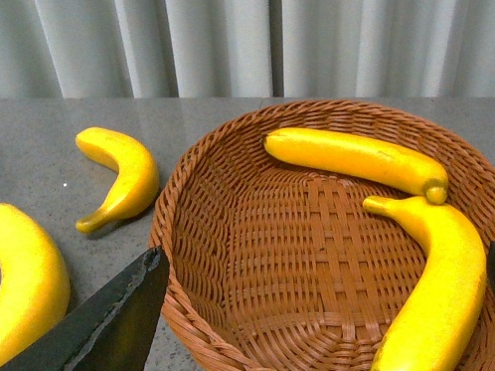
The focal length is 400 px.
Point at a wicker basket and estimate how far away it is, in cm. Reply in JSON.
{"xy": [290, 279], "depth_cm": 28.7}
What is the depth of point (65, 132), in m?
0.54
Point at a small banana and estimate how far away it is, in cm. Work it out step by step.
Pixel: (390, 164)
Endpoints: (269, 133), (448, 182)
Apparent size = √((448 - 269)² + (182 - 133)²) = 186 px
Actual size ≈ 17.6 cm
Depth = focal length × actual size / apparent size = 400 × 17.6 / 186 = 37.8 cm
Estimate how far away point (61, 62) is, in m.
0.62
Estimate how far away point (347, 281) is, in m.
0.28
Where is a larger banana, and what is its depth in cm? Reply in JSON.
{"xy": [423, 344], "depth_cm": 19.5}
